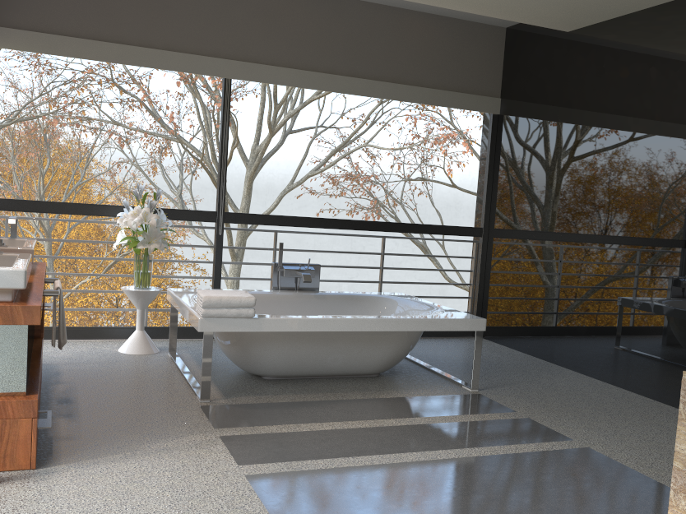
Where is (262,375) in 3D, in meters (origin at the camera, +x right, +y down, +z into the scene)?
(-0.54, 0.80, 4.91)

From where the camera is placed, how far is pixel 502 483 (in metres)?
3.30

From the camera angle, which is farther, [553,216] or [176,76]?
[176,76]

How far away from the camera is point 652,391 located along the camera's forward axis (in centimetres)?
507

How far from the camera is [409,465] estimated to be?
3463 mm

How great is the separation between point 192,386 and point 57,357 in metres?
1.26

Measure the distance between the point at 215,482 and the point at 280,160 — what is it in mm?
5262

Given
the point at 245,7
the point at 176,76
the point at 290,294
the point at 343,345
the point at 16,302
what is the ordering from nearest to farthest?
the point at 16,302
the point at 343,345
the point at 290,294
the point at 245,7
the point at 176,76

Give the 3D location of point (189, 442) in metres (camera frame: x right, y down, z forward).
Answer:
(-0.75, 0.91, 3.60)

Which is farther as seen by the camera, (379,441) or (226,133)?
(226,133)

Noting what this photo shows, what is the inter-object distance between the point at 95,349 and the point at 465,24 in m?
4.33

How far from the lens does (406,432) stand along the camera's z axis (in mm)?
3956

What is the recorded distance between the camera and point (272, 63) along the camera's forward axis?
6.18 meters

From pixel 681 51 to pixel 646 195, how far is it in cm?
100

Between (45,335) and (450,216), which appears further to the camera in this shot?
(450,216)

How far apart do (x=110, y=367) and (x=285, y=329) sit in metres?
1.40

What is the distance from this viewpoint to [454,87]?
6.82 meters

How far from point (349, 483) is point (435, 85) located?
4.47 meters

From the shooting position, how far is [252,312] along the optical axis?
14.2 ft

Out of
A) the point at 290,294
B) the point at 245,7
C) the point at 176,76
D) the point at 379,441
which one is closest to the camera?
the point at 379,441

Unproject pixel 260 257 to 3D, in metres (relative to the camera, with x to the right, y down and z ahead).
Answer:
(-0.88, 0.01, 7.77)

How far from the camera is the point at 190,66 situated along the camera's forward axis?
592cm

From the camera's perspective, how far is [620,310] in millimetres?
5391
